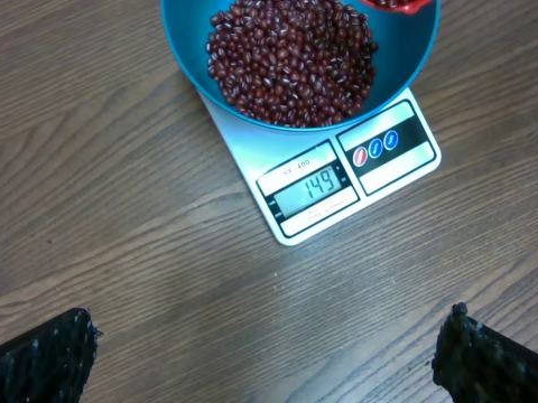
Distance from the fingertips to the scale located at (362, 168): 22 cm.
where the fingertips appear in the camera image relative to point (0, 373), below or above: Above.
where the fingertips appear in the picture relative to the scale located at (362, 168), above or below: Below.
